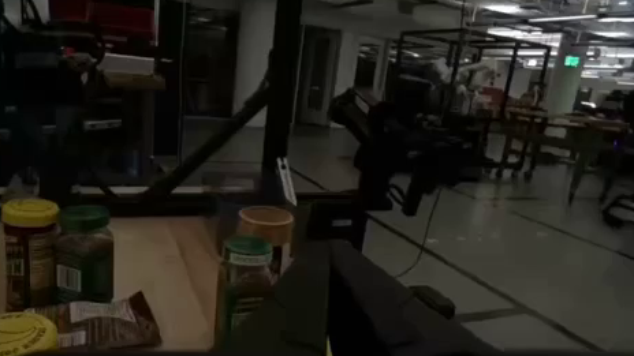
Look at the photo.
### Flicking between left and right images of a stereo camera here, which would appear to jump more: the yellow-lidded jar at [10, 334] or the green-lidded spice jar at [247, 255]?
[A] the green-lidded spice jar
[B] the yellow-lidded jar
B

### For a time-of-flight sensor at the lens, would the yellow-lidded jar at [10, 334] or the green-lidded spice jar at [247, 255] return its echo earlier? Select the green-lidded spice jar at [247, 255] or the yellow-lidded jar at [10, 334].
[A] the green-lidded spice jar
[B] the yellow-lidded jar
B

### Which way, left or right, should the view swing so the shot moves off the yellow-lidded jar at [10, 334] and onto the green-lidded spice jar at [247, 255]?
[A] right
[B] left
A

### Suppose the yellow-lidded jar at [10, 334] gets flicked horizontally so it crosses the whole picture before leaving. Does it go right or left?
[A] right
[B] left
A

